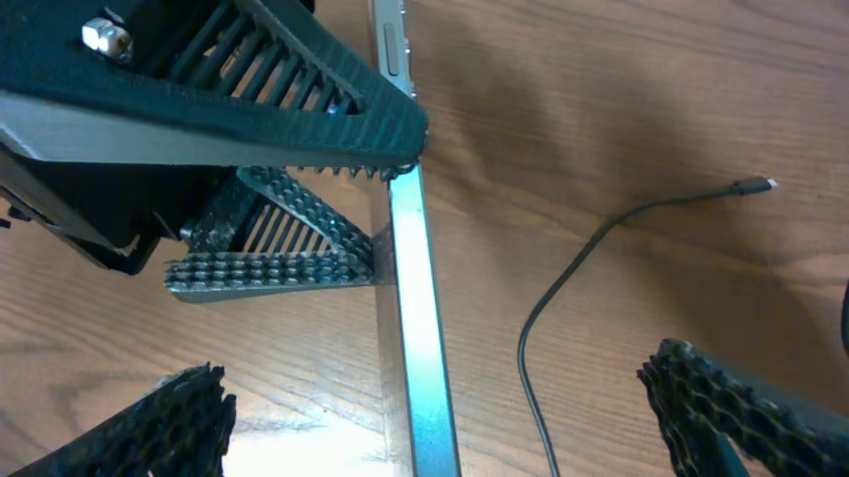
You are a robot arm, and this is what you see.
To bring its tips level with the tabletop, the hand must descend 23 centimetres.
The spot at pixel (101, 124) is 27 centimetres above the tabletop.
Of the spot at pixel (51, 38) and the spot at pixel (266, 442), the spot at pixel (51, 38) is higher.
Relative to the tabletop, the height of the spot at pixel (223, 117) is 27 centimetres.
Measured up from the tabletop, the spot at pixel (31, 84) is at 28 centimetres.
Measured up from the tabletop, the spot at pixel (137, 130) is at 27 centimetres.
